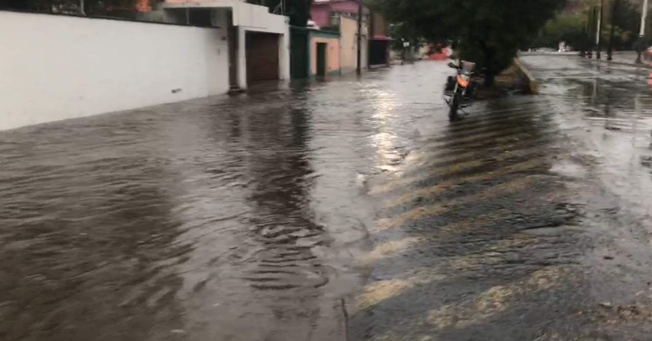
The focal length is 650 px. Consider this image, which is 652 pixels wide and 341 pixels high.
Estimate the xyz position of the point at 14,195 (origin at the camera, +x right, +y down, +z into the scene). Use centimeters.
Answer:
(-352, 28, 733)

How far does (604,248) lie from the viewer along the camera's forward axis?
17.5 feet

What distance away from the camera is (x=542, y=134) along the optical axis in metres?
11.3

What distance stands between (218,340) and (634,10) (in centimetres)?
8094

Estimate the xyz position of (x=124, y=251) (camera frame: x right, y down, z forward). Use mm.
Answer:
(-1674, 671, 5395)

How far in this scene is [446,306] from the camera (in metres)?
4.25

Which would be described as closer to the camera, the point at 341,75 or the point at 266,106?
the point at 266,106

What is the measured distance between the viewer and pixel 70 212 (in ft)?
21.6

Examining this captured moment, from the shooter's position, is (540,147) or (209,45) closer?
(540,147)

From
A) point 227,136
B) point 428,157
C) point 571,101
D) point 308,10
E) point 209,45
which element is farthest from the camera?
point 308,10

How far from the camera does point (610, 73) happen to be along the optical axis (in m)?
30.3

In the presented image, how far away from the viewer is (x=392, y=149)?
1030cm

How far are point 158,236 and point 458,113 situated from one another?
10.3 metres

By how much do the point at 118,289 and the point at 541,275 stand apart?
3.06m

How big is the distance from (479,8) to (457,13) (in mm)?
925

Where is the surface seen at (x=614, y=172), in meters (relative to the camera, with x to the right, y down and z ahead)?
(3.58, 0.03, 8.07)

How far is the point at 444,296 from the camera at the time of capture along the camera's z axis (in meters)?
4.41

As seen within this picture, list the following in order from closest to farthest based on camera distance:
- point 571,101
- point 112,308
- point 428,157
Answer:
point 112,308
point 428,157
point 571,101

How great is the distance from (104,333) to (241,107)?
45.9 ft

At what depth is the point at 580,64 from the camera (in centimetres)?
4081

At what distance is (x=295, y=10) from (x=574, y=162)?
29.7 metres

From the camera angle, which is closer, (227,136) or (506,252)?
(506,252)

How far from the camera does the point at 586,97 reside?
712 inches
